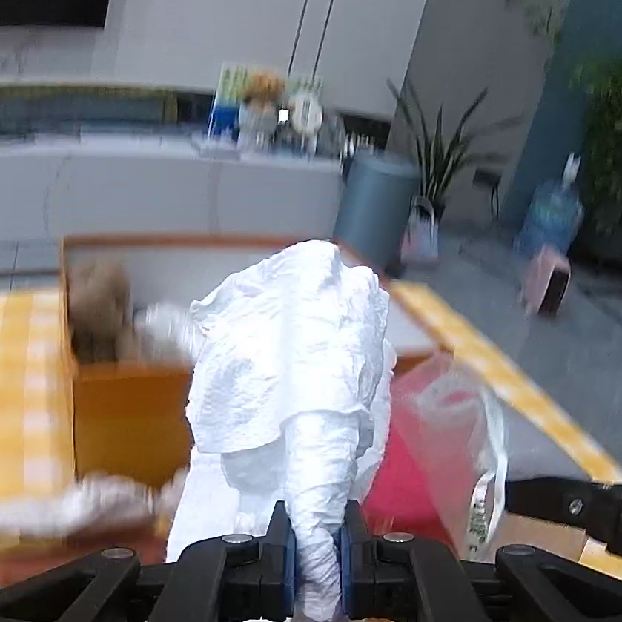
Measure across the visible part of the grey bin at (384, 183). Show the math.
True size ≈ 23.1 cm
Edge pixels: (342, 198), (408, 219)
Size in the image = √((408 - 342)² + (219 - 198)²) = 69 px
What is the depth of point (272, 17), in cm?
162.9
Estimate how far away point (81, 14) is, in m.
1.31
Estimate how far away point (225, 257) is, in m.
0.52
